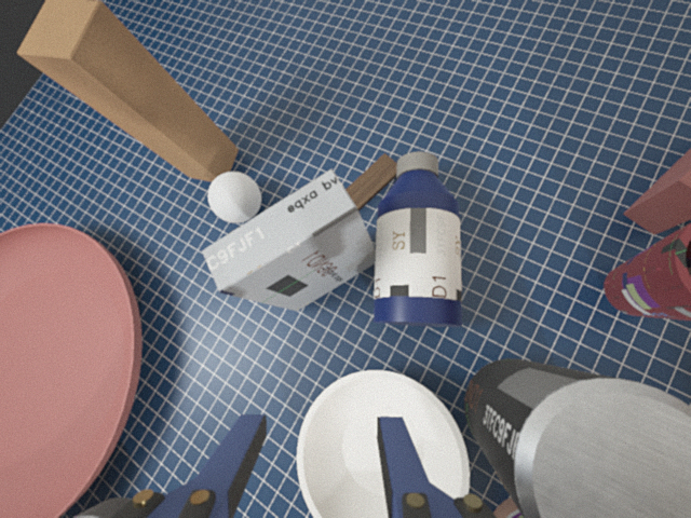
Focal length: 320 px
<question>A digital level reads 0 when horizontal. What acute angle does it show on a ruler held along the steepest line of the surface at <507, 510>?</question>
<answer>89°</answer>
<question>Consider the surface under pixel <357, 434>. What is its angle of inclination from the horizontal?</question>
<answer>0°</answer>
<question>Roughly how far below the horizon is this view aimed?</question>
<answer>72°</answer>
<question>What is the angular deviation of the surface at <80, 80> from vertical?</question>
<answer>0°</answer>
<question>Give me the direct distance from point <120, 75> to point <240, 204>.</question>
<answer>10.6 cm</answer>
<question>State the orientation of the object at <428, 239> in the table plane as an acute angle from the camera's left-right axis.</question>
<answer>87°</answer>
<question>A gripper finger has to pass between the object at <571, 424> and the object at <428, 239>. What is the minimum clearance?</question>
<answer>3.0 cm</answer>
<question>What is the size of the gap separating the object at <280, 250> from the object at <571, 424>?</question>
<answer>10.5 cm</answer>
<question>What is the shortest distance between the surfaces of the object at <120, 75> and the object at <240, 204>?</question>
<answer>1.4 cm</answer>
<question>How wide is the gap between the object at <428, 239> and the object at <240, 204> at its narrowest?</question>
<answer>10.3 cm</answer>
